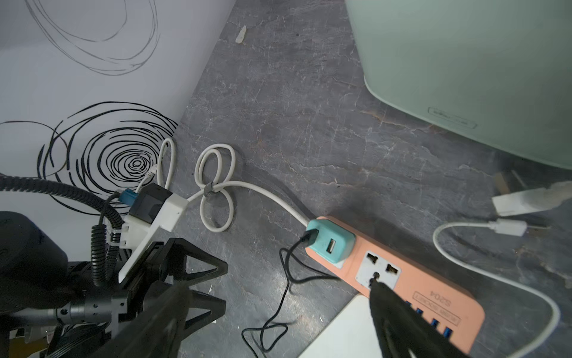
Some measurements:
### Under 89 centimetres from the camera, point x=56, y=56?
yes

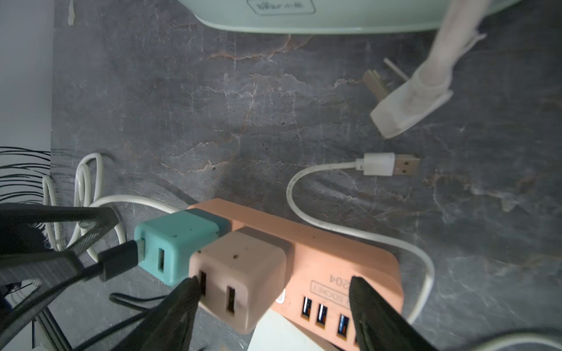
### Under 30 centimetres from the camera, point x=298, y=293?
yes

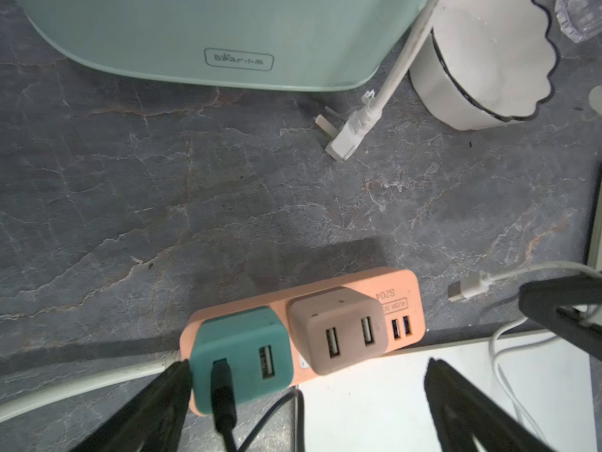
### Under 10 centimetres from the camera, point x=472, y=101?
no

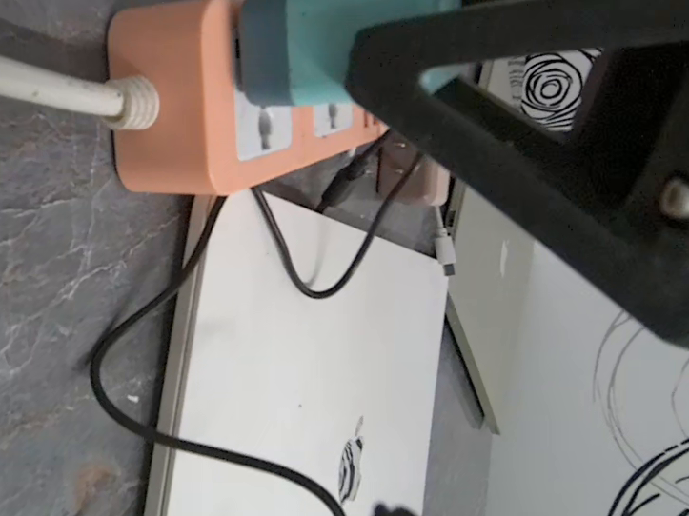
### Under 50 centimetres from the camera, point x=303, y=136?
yes

